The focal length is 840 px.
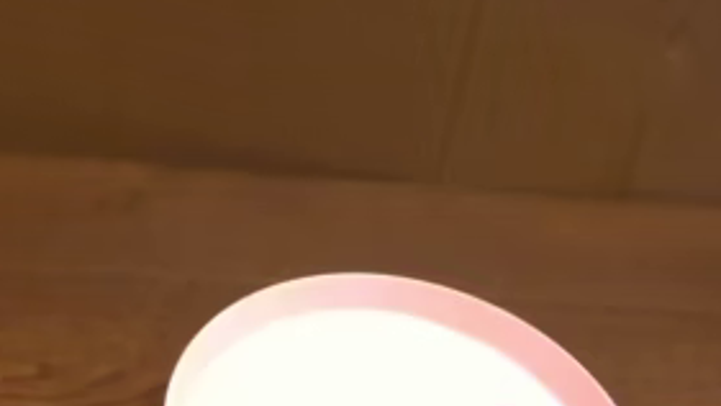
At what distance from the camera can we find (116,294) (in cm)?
43.8

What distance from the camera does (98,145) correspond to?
60.1cm

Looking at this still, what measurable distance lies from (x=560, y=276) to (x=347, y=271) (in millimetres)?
136

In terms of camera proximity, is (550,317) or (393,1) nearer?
(550,317)

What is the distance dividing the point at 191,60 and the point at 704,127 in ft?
1.242

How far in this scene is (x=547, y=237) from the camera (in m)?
0.585

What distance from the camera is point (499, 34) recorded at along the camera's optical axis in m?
0.600

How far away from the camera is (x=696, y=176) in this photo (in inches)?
26.52

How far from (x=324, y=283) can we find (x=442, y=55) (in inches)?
10.62

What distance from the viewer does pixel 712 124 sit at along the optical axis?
0.655m

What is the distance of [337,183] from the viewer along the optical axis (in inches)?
24.24

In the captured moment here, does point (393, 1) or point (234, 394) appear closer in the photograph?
point (234, 394)

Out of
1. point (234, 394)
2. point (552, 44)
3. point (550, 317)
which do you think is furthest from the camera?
point (552, 44)

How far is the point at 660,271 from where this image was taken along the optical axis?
0.564 m

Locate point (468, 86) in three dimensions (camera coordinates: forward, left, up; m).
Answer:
(0.614, -0.073, 0.081)

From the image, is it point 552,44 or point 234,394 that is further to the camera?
point 552,44

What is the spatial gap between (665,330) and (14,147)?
1.491 feet

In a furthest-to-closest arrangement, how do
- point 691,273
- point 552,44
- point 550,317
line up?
point 552,44, point 691,273, point 550,317

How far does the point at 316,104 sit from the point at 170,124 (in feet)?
0.349

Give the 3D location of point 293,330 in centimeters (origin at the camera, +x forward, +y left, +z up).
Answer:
(36.7, 3.1, -5.7)

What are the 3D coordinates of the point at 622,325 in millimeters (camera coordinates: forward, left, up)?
(494, -147, -71)

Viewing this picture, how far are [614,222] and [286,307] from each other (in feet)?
1.086

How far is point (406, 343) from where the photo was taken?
37.9cm
